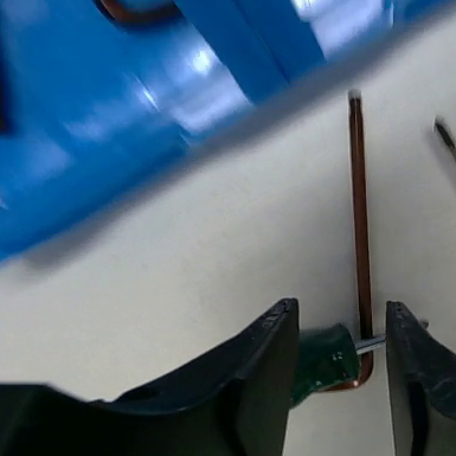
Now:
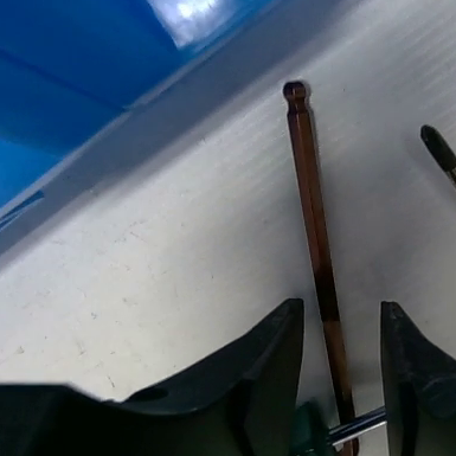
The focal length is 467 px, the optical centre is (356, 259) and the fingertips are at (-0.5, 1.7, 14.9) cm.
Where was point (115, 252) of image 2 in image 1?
[222, 197]
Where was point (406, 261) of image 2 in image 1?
[417, 218]
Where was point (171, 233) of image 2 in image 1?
[261, 188]
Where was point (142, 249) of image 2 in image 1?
[241, 197]
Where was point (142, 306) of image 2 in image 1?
[234, 239]
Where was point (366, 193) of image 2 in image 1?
[394, 169]
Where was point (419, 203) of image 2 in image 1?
[429, 178]
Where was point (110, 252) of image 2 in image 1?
[219, 197]
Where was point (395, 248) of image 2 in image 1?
[410, 208]
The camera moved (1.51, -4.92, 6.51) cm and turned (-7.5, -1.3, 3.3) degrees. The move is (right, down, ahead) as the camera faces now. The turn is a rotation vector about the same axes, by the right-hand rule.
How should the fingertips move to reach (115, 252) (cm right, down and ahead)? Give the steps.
In image 1: (222, 197)
Lens distortion: small
Without the rotation = (222, 197) rotated by (7.5, 1.3, -3.3) degrees = (225, 142)
Disparity in x = 225 - 115 = 110 px
Pixels from centre = 225 - 356 = -131 px
Depth = (focal length × move right - pixels from centre × move ahead) / disparity = (467 × 1.51 - (-131) × 6.51) / 110 = (705.17 - (-852.81)) / 110 = 1557.98 / 110 = 14.2 cm
Right of the camera = (x - centre x) × depth / focal length = (115 - 356) × 14.2 / 467 = -7.3 cm
Down from the camera = (y - centre y) × depth / focal length = (252 - 259) × 14.2 / 467 = -0.2 cm
Offset = (right, down, depth) - fingertips = (-7.3, -0.2, 14.2) - (-0.5, 1.7, 14.9) = (-6.8, -1.9, -0.7) cm
Would closing now pinch that exact spot? no
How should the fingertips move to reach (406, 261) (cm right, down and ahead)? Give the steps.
In image 1: (417, 218)
Lens distortion: small
Without the rotation = (417, 218) rotated by (7.5, 1.3, -3.3) degrees = (425, 151)
Disparity in y = 151 - 261 = -110 px
Pixels from centre = 151 - 259 = -108 px
Depth = (focal length × move down - pixels from centre × move ahead) / disparity = (467 × (-4.92) - (-108) × 6.51) / (-110) = (-2297.64 - (-703.08)) / (-110) = -1594.56 / (-110) = 14.5 cm
Right of the camera = (x - centre x) × depth / focal length = (406 - 356) × 14.5 / 467 = 1.6 cm
Down from the camera = (y - centre y) × depth / focal length = (261 - 259) × 14.5 / 467 = 0.1 cm
Offset = (right, down, depth) - fingertips = (1.6, 0.1, 14.5) - (-0.5, 1.7, 14.9) = (2.1, -1.6, -0.4) cm
Would closing now pinch that exact spot? maybe
